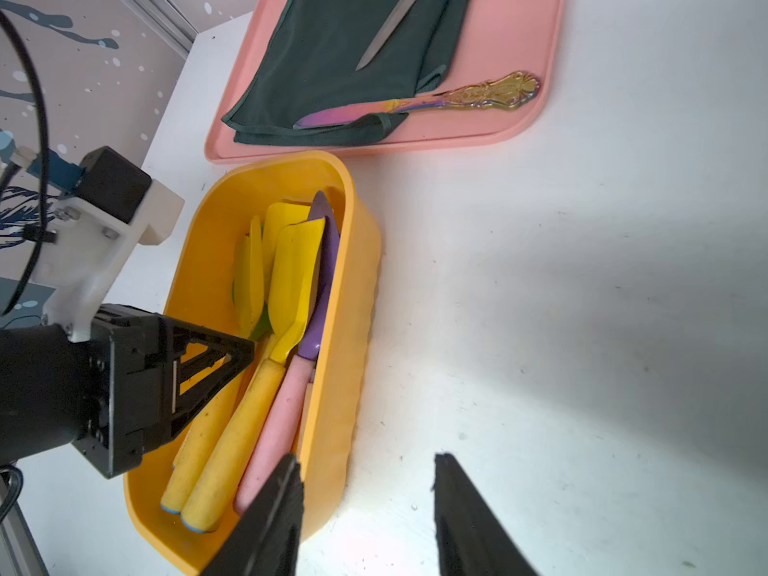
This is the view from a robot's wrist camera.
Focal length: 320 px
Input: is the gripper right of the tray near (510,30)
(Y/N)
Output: N
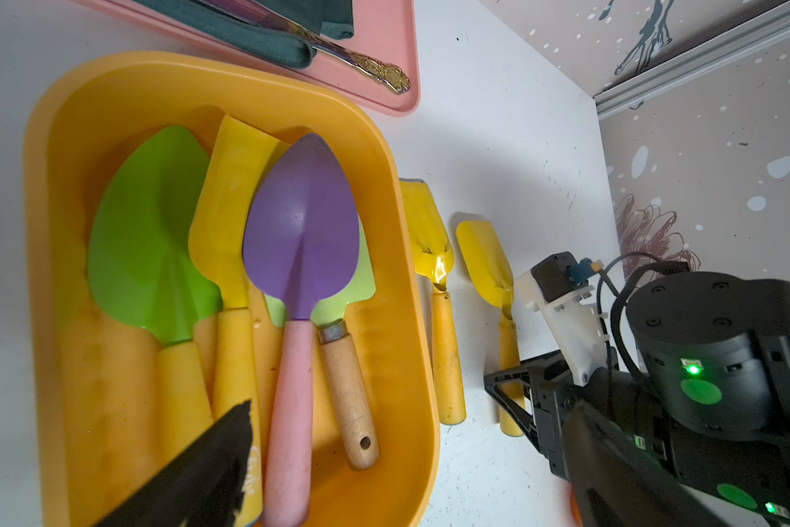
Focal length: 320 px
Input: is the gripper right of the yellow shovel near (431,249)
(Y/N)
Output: N
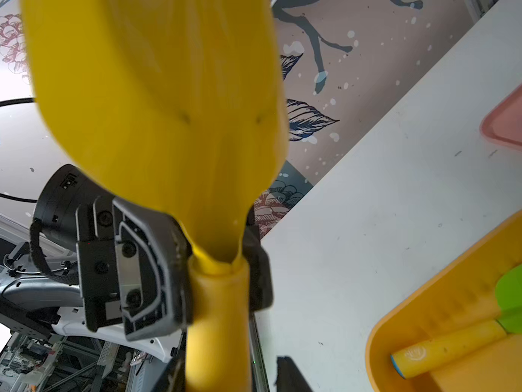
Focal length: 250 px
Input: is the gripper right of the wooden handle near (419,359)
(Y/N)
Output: N
